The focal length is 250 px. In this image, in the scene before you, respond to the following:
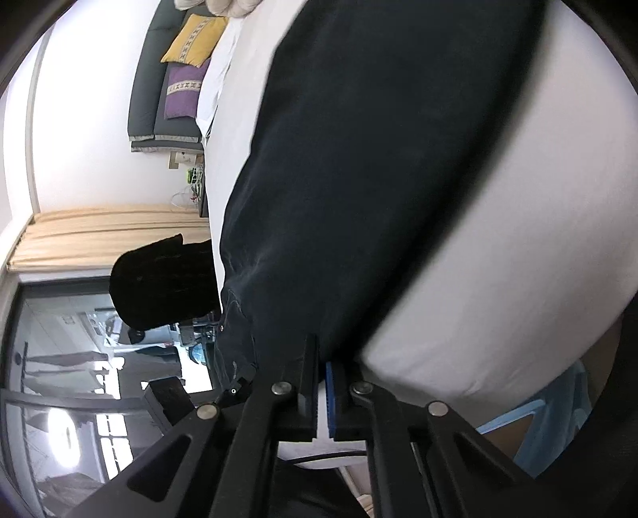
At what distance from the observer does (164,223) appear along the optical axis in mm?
1728

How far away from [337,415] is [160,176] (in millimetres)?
2303

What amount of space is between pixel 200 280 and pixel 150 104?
135.8cm

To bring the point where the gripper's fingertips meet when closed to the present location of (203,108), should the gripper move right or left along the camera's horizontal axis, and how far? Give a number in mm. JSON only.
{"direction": "left", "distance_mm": 645}

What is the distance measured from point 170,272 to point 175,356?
1338 mm

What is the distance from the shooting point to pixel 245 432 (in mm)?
57

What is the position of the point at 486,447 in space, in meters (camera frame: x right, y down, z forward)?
(0.049, 0.051, 0.045)

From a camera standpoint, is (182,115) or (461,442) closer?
(461,442)

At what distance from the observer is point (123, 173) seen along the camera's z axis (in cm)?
147.3

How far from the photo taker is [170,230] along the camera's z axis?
1700 millimetres

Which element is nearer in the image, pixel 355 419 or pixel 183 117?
pixel 355 419

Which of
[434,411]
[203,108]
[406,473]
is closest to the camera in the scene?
[406,473]

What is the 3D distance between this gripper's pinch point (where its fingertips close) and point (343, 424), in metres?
0.063

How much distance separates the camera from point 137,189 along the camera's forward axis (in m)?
1.645

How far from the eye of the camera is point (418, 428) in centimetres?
6.2

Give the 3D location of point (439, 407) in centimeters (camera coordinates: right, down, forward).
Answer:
(4.0, 4.5, 6.6)

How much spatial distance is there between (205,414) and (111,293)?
1486 millimetres

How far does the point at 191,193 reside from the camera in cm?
192.5

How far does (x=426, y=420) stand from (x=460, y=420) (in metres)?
0.011

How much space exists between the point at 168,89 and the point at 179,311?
1437 millimetres

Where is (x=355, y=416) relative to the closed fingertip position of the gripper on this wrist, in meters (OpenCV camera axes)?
(0.011, 0.011, -0.059)

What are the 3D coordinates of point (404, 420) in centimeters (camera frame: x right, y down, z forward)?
(2.6, 4.5, 6.2)

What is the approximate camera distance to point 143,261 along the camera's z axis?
1.142m

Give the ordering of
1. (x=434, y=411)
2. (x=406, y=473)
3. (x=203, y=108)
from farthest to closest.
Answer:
(x=203, y=108) > (x=434, y=411) > (x=406, y=473)

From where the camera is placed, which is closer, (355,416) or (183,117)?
(355,416)

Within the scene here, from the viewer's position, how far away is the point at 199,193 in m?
1.783

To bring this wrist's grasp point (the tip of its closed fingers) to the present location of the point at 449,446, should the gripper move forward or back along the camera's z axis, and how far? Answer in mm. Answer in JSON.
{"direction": "back", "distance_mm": 80}
